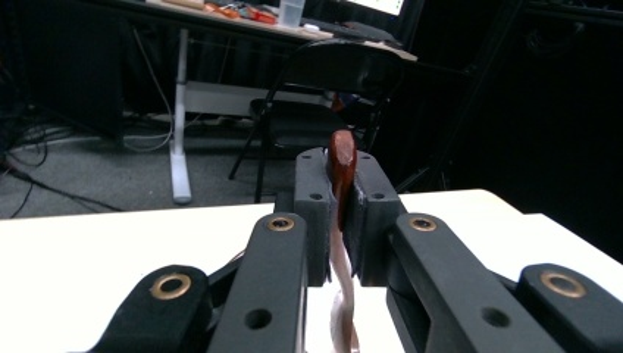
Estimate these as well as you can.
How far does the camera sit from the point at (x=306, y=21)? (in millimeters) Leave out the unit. 1290
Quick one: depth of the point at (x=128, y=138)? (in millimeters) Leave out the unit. 1540
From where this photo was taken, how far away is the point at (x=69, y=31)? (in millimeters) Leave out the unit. 1228
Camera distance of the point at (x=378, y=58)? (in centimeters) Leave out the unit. 97.7
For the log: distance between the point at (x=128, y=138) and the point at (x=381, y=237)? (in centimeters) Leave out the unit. 172.3
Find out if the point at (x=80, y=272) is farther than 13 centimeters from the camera Yes
